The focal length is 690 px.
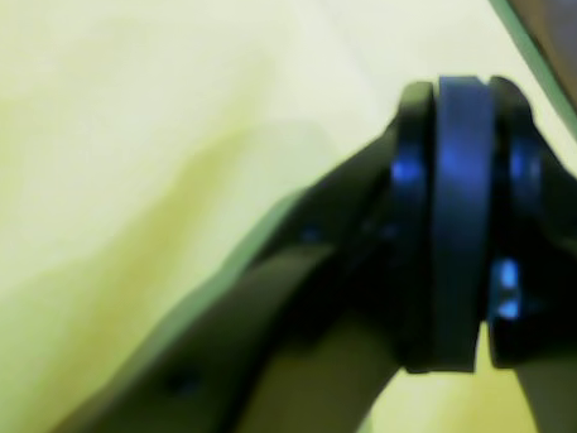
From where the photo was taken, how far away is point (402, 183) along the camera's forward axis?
0.095 m

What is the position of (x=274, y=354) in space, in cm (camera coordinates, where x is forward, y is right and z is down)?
(7.1, -0.1, 1.4)

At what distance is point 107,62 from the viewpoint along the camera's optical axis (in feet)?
0.479

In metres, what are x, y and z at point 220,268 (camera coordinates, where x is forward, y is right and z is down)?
(0.146, -0.013, 0.010)

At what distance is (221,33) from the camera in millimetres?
156

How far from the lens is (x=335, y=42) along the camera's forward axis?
166 millimetres

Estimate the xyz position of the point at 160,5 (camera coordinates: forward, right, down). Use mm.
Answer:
(152, -26, -45)

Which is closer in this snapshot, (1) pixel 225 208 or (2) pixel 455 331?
(2) pixel 455 331

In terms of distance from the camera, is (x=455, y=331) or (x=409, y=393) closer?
(x=455, y=331)

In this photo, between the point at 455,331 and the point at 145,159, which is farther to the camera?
the point at 145,159

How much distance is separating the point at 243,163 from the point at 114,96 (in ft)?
0.092

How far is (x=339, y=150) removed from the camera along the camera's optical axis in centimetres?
16.0

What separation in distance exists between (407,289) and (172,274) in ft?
0.189

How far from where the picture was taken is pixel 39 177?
0.138 metres

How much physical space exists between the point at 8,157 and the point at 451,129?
8.3 cm

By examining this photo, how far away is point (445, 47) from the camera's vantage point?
0.180 meters

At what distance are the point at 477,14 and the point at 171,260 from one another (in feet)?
0.361

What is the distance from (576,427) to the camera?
78 millimetres

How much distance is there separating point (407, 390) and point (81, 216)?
0.076 metres

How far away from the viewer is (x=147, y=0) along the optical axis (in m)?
0.152
